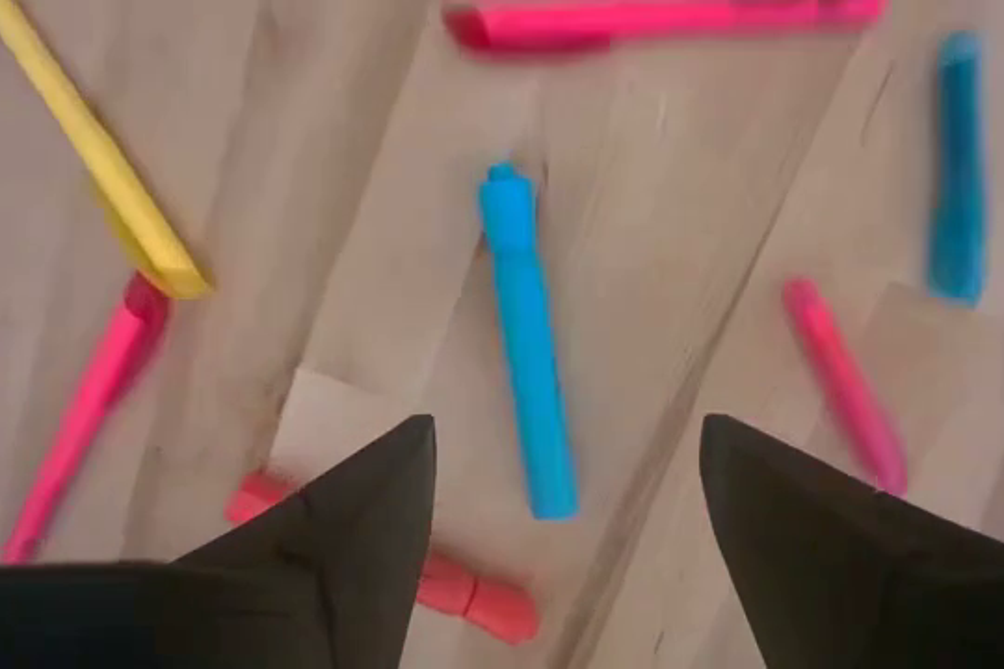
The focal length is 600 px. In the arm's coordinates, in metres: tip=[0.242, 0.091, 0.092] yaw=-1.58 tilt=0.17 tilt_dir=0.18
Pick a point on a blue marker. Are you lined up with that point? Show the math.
Blue marker: at (530, 354)
Spot straight below the gripper: (556, 339)
Error right in the image ~ -0.009 m
Error up in the image ~ -0.005 m
Image right, in the arm's axes = (cos(yaw), sin(yaw)) = (cos(-1.58), sin(-1.58)) = (-0.009, -1.000)
Image up, in the arm's axes = (-sin(yaw), cos(yaw)) = (1.000, -0.009)
Move = error right * image right + error up * image up = -0.009 * (-0.009, -1.000) + (-0.005) * (1.000, -0.009) = (-0.005, 0.009) m
Goal = tip + move = (0.242, 0.091) + (-0.005, 0.009) = (0.237, 0.100) m
Length of the move = sqrt((-0.005)**2 + 0.009**2) = 0.010 m
Lined up (within 0.02 m)? 0.010 < 0.02, so yes
